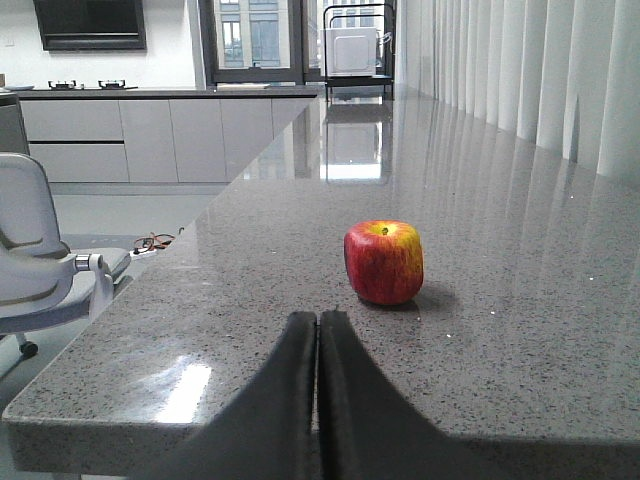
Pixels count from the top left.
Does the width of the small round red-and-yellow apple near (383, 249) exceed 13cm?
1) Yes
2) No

2) No

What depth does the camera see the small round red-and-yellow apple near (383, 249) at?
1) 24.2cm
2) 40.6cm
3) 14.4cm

2) 40.6cm

